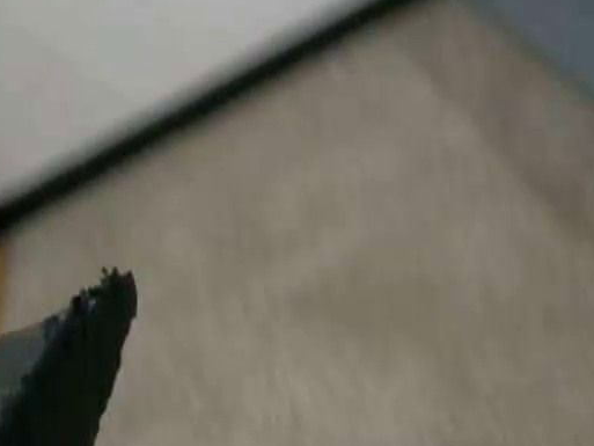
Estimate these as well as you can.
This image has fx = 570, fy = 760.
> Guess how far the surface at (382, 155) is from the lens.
The distance from the camera to the surface at (382, 155) is 78.3 cm.
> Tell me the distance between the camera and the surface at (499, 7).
The camera sees the surface at (499, 7) at a depth of 83.5 cm.
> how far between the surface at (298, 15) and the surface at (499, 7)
distance from the surface at (298, 15) to the surface at (499, 7) is roughly 32.0 cm
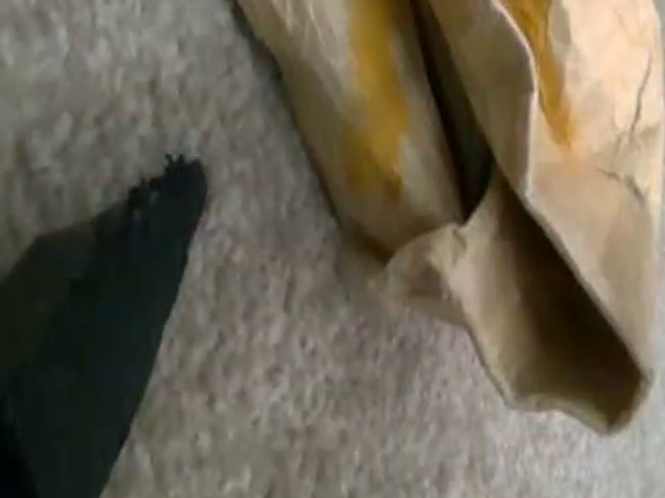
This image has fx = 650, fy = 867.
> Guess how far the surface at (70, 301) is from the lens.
The distance from the camera to the surface at (70, 301) is 8.4 cm.
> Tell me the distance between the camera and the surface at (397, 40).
The camera sees the surface at (397, 40) at a depth of 13.2 cm.
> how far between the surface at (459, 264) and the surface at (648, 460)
distance from the surface at (459, 264) to the surface at (648, 460) is roughly 22.8 cm
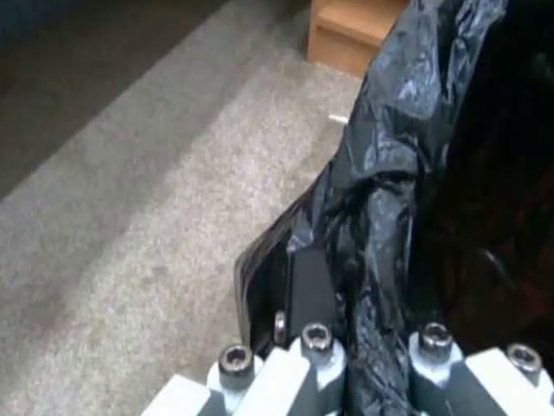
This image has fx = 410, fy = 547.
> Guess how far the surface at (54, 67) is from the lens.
The distance from the camera to the surface at (54, 67) is 70.6 cm.
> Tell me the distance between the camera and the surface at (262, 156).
The camera sees the surface at (262, 156) at a depth of 59.4 cm.
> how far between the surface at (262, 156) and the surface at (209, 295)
distance from the surface at (262, 156) to the surface at (209, 295) is roughly 19.9 cm
